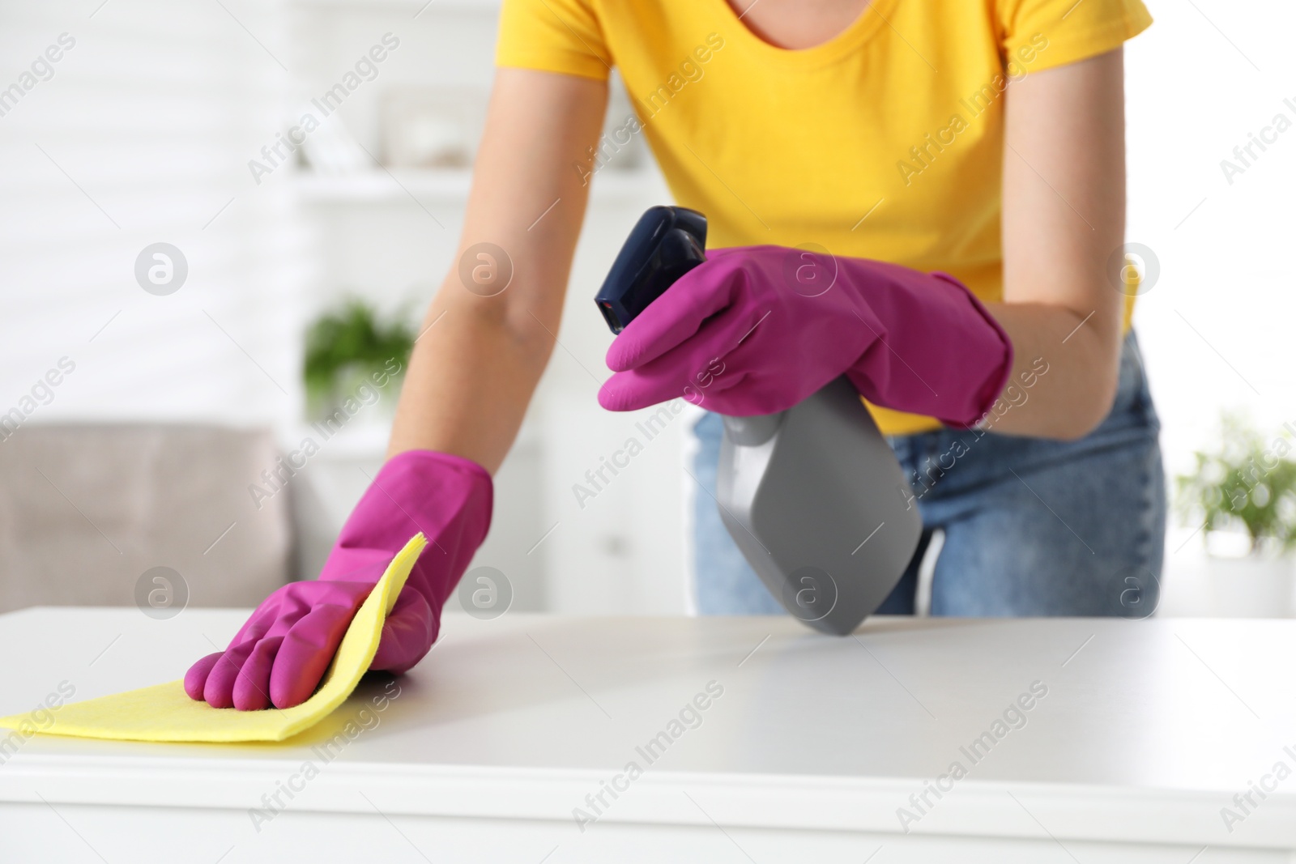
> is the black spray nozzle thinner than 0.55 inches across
No.
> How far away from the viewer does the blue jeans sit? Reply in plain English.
45.6 inches from the camera.
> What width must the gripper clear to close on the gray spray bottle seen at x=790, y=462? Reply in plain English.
4.0 inches
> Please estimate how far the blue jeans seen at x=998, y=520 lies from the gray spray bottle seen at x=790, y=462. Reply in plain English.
It's about 13.4 inches.
